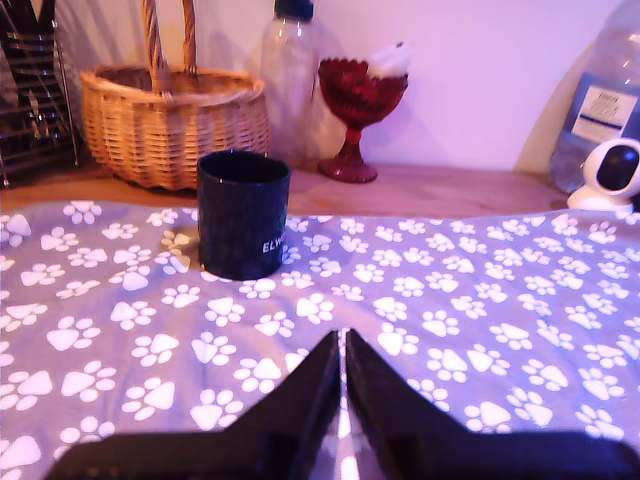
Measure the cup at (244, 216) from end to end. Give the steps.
Physical size ≈ 12.3 cm
Endpoints: (244, 151), (244, 279)
Apparent size = 279 - 151 = 128 px
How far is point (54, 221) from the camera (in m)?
0.438
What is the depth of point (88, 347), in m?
0.320
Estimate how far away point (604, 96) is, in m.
0.648
